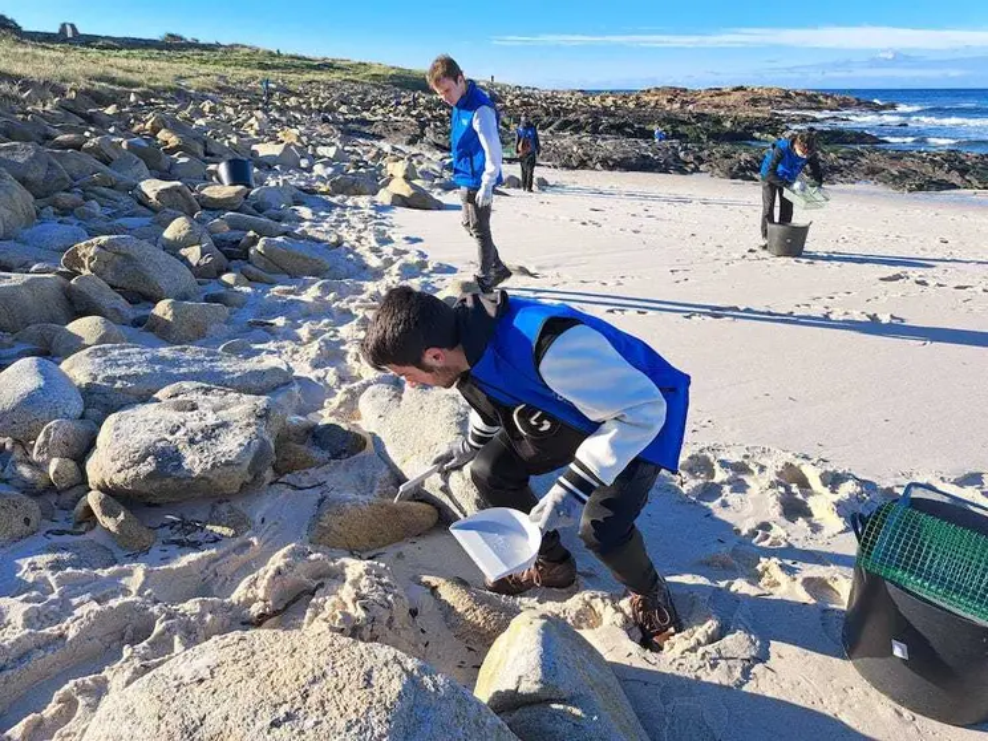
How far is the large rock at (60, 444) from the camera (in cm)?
310.0
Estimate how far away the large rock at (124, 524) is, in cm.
277.0
